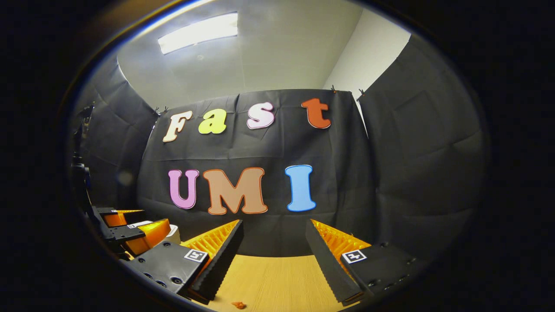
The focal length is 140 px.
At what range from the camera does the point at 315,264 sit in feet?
1.815

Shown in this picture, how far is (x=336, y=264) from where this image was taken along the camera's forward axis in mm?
60

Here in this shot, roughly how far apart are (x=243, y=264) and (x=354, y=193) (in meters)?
0.743

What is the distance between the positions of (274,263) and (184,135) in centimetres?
111.5

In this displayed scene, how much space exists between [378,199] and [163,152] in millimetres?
1521

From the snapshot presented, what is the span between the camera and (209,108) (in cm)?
95.3

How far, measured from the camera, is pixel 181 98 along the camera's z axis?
1917 millimetres

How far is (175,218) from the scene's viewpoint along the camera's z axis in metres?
0.708

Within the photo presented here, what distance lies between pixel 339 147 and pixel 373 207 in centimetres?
45.1

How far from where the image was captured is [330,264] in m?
0.068

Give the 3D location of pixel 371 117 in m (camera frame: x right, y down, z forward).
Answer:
(0.695, -0.416, 0.771)

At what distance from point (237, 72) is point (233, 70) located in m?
0.077

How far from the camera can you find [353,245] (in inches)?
3.09

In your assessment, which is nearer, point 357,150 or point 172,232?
point 172,232

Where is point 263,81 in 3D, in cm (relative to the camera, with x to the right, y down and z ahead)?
(-13.9, -156.8, 184.0)

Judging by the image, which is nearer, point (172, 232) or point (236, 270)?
point (172, 232)

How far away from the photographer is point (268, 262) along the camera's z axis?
62.1 centimetres

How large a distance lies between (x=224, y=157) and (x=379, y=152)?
0.939 metres

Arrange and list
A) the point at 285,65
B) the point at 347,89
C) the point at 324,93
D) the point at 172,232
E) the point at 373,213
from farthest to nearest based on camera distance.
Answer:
the point at 285,65 → the point at 347,89 → the point at 324,93 → the point at 373,213 → the point at 172,232

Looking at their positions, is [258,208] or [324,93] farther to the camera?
[324,93]

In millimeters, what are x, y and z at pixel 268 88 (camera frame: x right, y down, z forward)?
(-68, -1516, 2014)

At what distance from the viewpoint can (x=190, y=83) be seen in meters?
1.637

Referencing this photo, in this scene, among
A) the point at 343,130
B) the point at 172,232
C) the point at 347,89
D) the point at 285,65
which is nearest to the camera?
the point at 172,232
